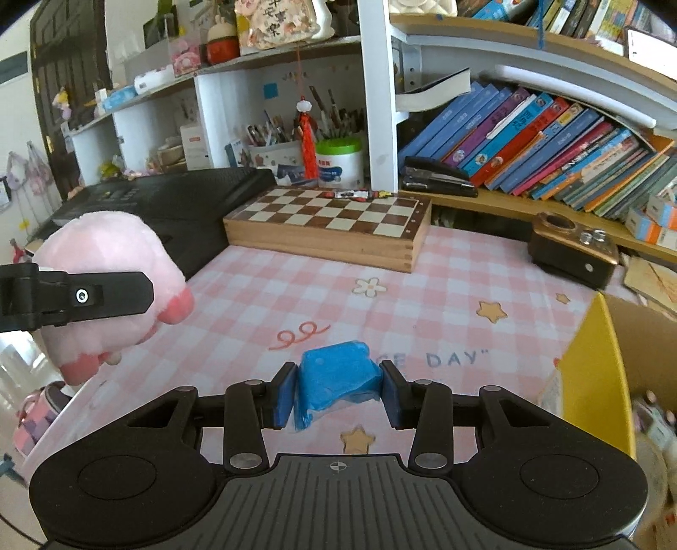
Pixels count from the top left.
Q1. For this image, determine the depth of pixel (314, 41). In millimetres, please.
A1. roughly 382 mm

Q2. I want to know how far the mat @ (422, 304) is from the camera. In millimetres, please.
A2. roughly 338 mm

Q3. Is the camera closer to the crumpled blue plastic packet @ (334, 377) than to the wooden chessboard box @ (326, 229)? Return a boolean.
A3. true

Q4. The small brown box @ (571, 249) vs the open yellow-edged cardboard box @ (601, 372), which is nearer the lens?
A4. the open yellow-edged cardboard box

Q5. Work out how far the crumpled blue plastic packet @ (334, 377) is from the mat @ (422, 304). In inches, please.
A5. roughly 9.6 in

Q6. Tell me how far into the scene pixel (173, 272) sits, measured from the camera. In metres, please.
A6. roughly 0.139 m

